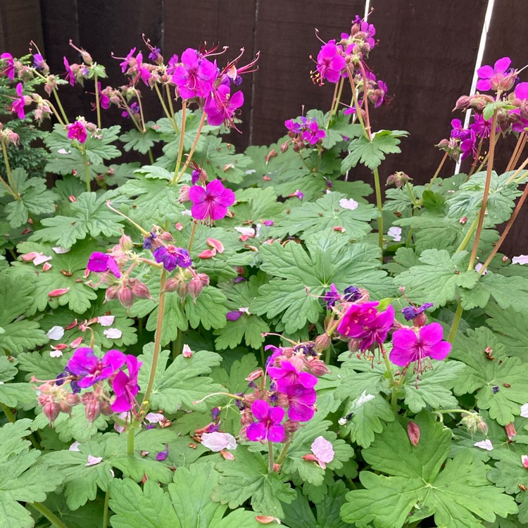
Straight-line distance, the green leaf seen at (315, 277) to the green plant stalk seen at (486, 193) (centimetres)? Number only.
10.7

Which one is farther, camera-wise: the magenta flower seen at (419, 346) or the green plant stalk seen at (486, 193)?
green plant stalk

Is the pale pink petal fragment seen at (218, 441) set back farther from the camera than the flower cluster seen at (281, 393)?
Yes

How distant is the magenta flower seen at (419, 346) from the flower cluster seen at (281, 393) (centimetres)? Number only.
6.3

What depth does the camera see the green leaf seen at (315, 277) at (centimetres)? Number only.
48.9

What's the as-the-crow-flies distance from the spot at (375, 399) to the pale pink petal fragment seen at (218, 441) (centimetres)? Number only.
8.2

